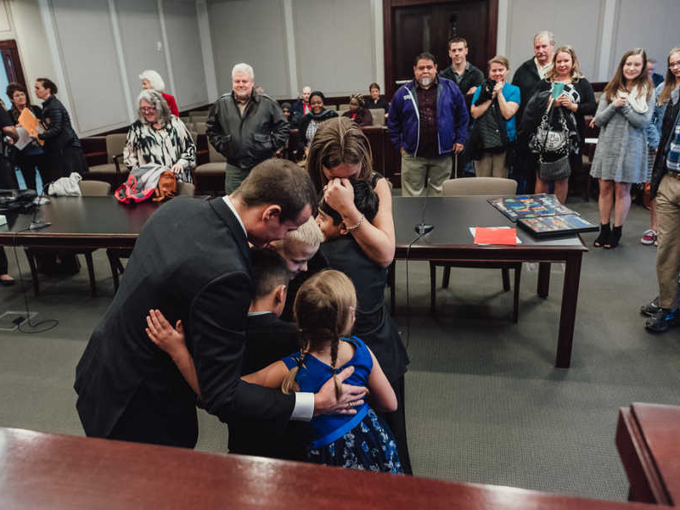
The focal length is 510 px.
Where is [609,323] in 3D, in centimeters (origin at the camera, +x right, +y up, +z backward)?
(163, -42, -308)

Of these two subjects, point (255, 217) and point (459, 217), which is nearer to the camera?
point (255, 217)

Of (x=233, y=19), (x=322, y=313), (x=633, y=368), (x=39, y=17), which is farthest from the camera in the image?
(x=233, y=19)

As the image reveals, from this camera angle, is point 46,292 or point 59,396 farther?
point 46,292

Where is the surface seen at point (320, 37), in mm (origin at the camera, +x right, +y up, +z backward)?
(-370, 4117, -9640)

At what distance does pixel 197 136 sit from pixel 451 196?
14.1 ft

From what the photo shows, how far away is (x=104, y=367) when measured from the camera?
1.25 metres

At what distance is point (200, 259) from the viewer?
1071 millimetres

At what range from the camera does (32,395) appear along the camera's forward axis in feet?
8.84

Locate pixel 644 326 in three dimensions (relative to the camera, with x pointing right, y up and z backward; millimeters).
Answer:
(1807, -423, -3022)

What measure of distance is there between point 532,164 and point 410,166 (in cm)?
122

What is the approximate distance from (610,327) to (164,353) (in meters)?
2.73

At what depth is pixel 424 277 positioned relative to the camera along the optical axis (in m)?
3.91

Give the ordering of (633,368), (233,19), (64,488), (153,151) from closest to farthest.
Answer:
(64,488) → (633,368) → (153,151) → (233,19)

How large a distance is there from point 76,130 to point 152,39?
2.57 metres

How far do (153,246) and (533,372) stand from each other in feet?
7.08

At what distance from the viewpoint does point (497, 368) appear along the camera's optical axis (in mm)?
2695

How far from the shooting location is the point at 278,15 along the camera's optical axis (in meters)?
9.70

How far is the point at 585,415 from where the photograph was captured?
2.31m

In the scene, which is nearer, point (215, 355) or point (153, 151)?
point (215, 355)

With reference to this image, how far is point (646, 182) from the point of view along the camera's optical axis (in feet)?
15.2

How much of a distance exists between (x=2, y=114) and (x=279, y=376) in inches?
211

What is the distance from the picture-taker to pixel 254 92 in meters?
4.14
